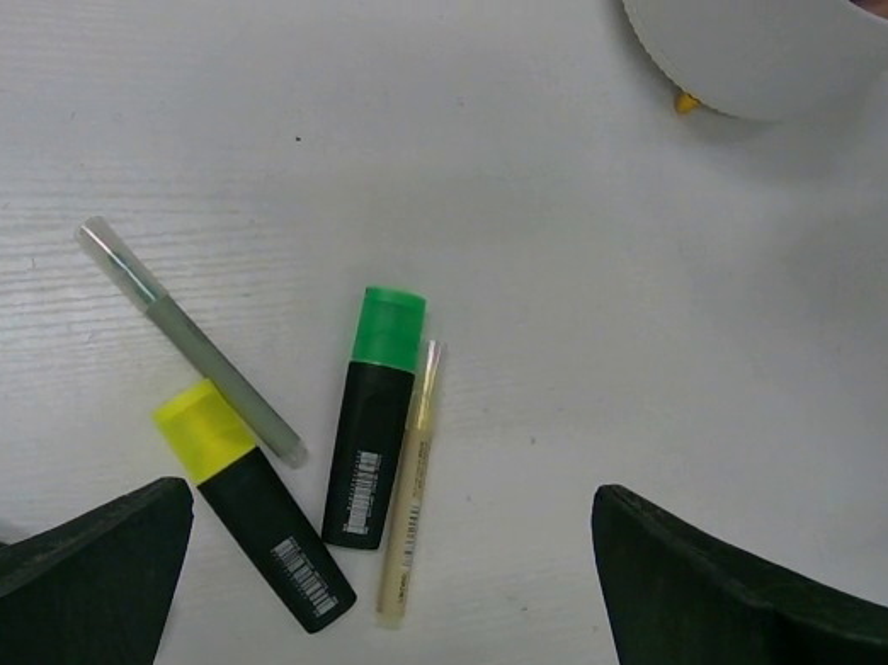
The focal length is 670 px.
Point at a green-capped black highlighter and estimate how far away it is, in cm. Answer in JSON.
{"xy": [376, 417], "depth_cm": 26.3}
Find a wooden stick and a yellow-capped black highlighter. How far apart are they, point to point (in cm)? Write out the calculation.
Wooden stick: at (410, 485), depth ≈ 27.0 cm
Yellow-capped black highlighter: at (252, 504), depth ≈ 24.8 cm
Difference across the image ≈ 5.9 cm
Depth difference = 27.0 - 24.8 = 2.2 cm
Total distance = √(difference across the image² + depth difference²) = √(5.9² + 2.2²) = 6.3 cm
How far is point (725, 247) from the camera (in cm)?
33.0
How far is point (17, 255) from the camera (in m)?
0.246
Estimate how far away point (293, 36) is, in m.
0.280
